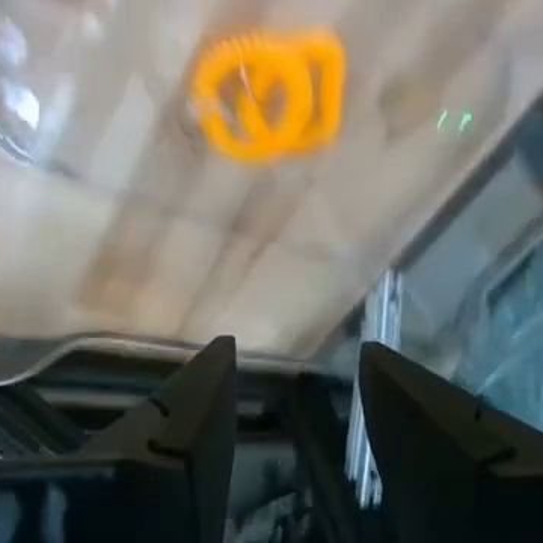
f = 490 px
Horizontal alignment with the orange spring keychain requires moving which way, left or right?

Left

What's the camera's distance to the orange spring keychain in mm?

Roughly 242 mm

